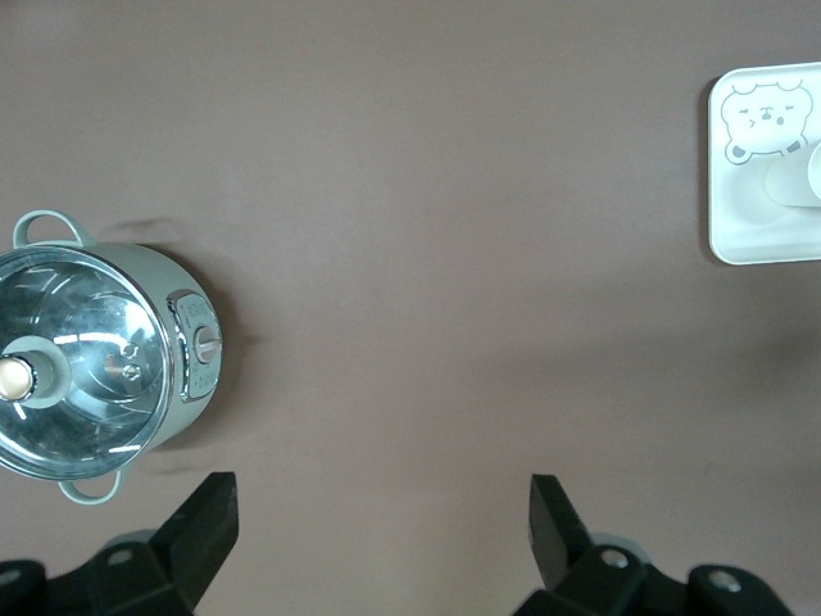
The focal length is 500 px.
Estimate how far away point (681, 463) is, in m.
0.62
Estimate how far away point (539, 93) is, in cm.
57.8
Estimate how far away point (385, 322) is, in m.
0.61
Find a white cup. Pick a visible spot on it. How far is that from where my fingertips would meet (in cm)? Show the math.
Where the fingertips would meet: pixel (383, 501), depth ≈ 16.4 cm
White cup: pixel (793, 176), depth ≈ 57.1 cm
Forward = object depth - fingertip depth = 57.1 - 16.4 = 40.7 cm
Right of the fingertips ≈ 44.9 cm
Down from the fingertips ≈ -22.1 cm
Total distance = √(forward² + right² + down²) = √(40.7² + 44.9² + (-22.1)²) = 64.5 cm
